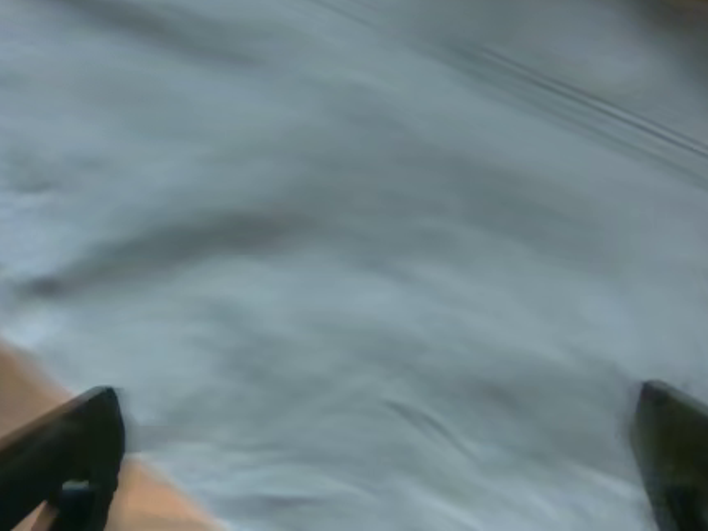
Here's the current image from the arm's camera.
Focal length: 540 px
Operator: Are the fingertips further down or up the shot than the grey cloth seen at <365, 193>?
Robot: Down
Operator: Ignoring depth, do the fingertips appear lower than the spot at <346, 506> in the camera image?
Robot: No
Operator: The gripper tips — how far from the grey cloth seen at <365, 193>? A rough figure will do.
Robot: Approximately 14 centimetres
